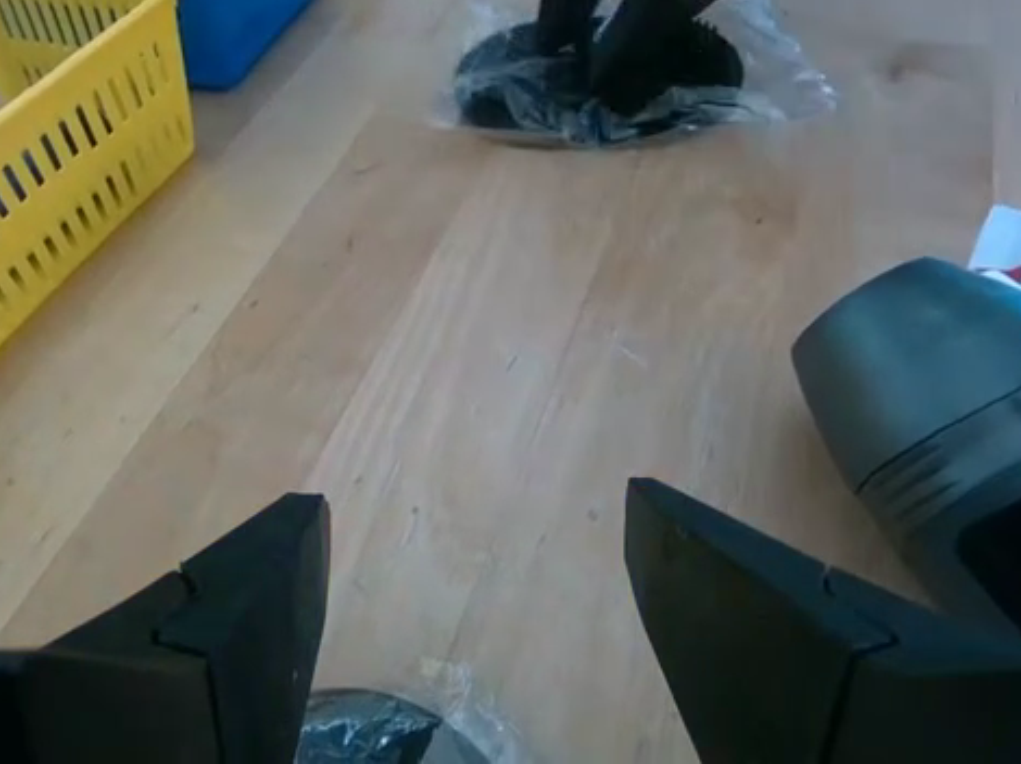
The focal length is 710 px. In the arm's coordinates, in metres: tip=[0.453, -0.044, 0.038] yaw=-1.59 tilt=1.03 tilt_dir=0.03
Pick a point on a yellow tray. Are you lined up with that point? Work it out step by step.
Yellow tray: at (22, 122)
Spot straight below the gripper: (475, 591)
Offset right in the picture ≈ -0.105 m
Offset up in the picture ≈ 0.106 m
Picture right, in the arm's axes = (cos(yaw), sin(yaw)) = (cos(-1.59), sin(-1.59)) = (-0.019, -1.000)
Picture up, in the arm's axes = (-sin(yaw), cos(yaw)) = (1.000, -0.019)
Move = offset right × picture right + offset up × picture up = -0.105 × (-0.019, -1.000) + 0.106 × (1.000, -0.019) = (0.108, 0.103) m
New position = tip + move = (0.453, -0.044) + (0.108, 0.103) = (0.561, 0.059) m
Length of the move = √(0.108² + 0.103²) = 0.149 m
Lined up (within 0.02 m)? 0.149 ≥ 0.02, so no
